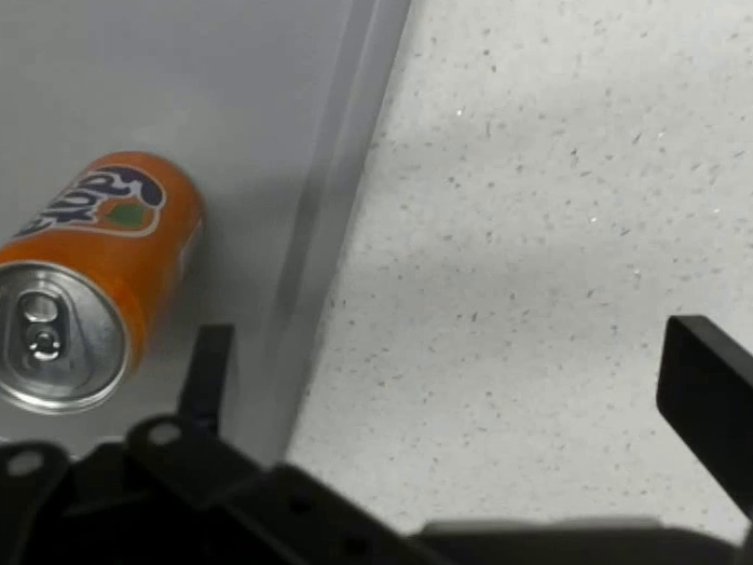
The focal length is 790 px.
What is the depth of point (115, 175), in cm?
29.0
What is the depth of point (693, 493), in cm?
36.8
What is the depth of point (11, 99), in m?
0.316
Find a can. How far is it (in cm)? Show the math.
Pixel: (66, 297)
Opposite edges: (29, 221), (147, 338)
Apparent span = √((147 − 29)² + (338 − 221)²) = 166 px
True span ≈ 5.3 cm
Distance from the camera = focal length × true span / apparent span = 790 × 5.3 / 166 = 25.2 cm
